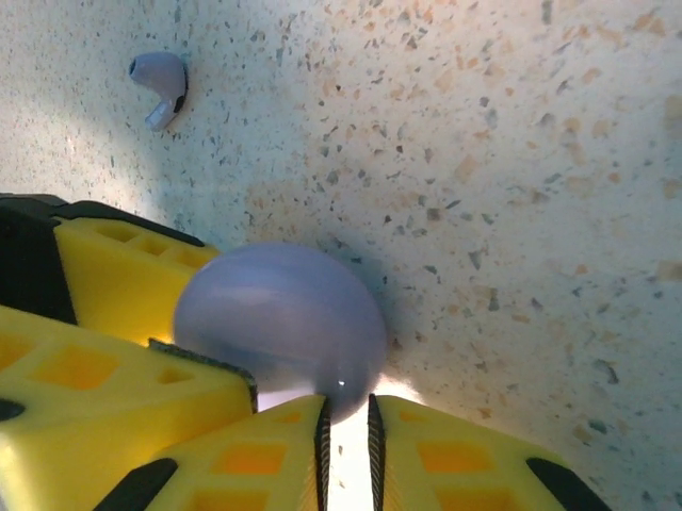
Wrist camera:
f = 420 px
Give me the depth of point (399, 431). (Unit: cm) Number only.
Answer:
7.1
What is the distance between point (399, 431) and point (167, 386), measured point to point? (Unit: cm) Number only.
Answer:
4.0
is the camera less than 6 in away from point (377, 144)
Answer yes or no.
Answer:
Yes.
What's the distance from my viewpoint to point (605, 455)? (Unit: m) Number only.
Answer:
0.072
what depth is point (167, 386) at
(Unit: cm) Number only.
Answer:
7.0
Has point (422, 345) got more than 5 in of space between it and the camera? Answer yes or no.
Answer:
No.
